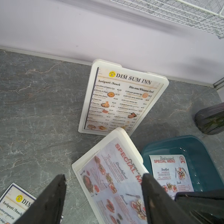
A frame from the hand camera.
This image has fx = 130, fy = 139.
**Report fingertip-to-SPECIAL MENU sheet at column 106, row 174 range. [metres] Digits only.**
0.161

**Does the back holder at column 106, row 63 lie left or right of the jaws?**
right

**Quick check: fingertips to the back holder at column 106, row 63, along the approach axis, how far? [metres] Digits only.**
0.183

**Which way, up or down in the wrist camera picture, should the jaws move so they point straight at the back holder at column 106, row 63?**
up

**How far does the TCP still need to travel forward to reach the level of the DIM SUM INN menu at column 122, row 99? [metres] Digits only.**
0.215

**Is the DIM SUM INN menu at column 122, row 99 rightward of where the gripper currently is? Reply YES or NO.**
YES

